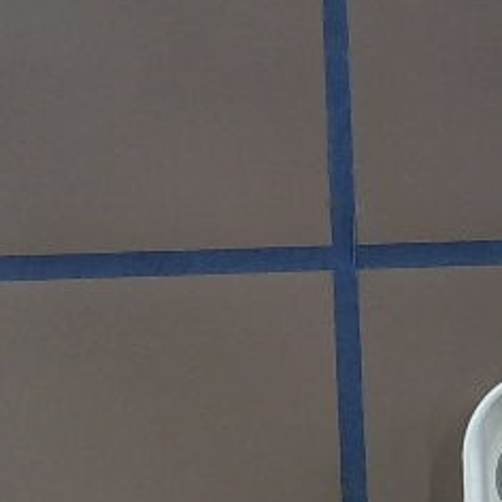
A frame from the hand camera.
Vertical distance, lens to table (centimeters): 38.9
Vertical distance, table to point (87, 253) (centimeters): 0.0
